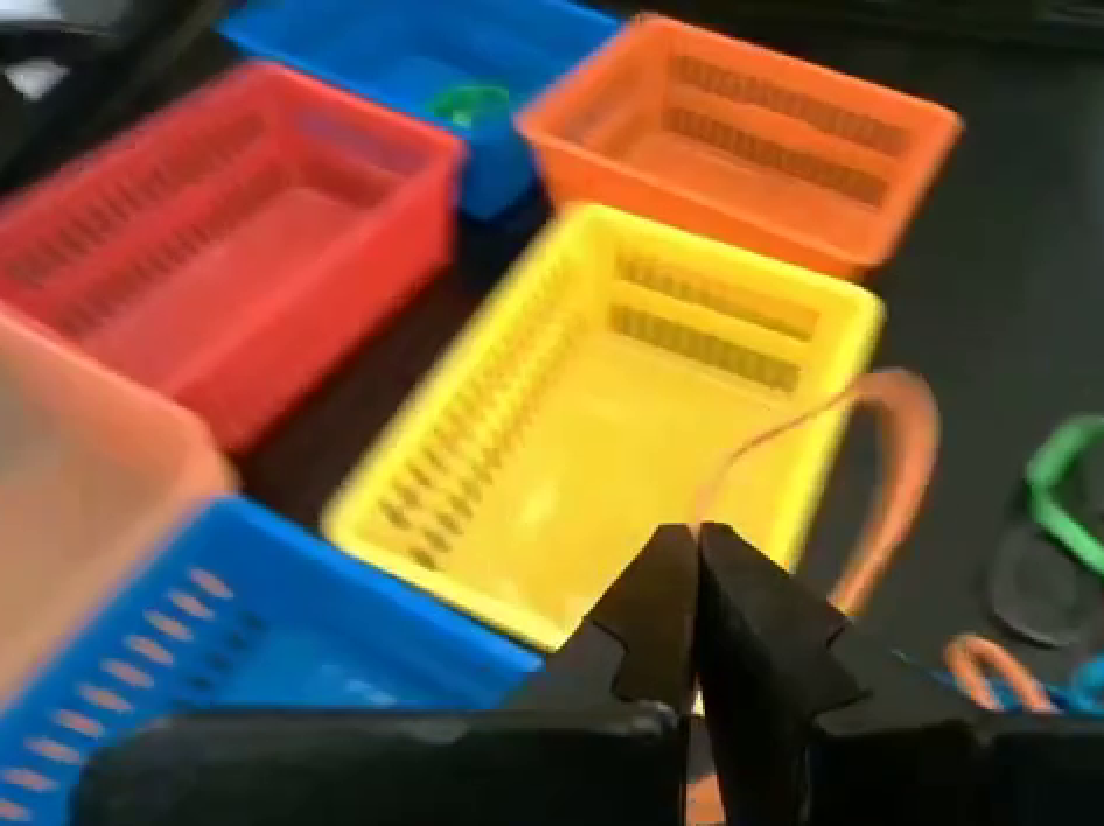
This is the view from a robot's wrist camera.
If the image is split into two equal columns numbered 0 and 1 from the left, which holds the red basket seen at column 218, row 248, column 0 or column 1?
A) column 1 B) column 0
B
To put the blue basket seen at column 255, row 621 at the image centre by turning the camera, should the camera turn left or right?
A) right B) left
B
